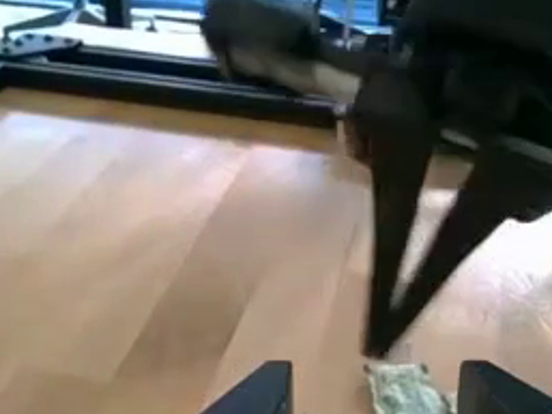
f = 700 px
Operator: Please tell me the depth of pixel (492, 329) as seen from the camera. I need it in centimeters. Roughly is fine.
Robot: approximately 38 centimetres
Operator: Along the viewing direction, how far away is pixel (439, 267)? I need it in centimeters. Roughly is fine.
Robot: approximately 22 centimetres
Operator: Find the distance between pixel (439, 267) and pixel (31, 194). I need it in centimeters. Roughly is fine.
Robot: approximately 35 centimetres
Operator: What's the spatial distance between pixel (33, 249) and pixel (492, 329)? I need it in centimeters. Roughly is fine.
Robot: approximately 28 centimetres
Operator: How long would a straight line from pixel (140, 309) to pixel (381, 249) be? I need it in centimeters. Roughly is fine.
Robot: approximately 20 centimetres
Operator: Pixel (381, 249) is it farther from camera than pixel (353, 249)? (yes/no)
Robot: no
Operator: At what distance from the camera does pixel (33, 249) appear? I need it in centimeters. Roughly is fine.
Robot: approximately 43 centimetres
Operator: Has pixel (31, 194) got more than 70 centimetres of space between it and the camera? (yes/no)
Robot: no
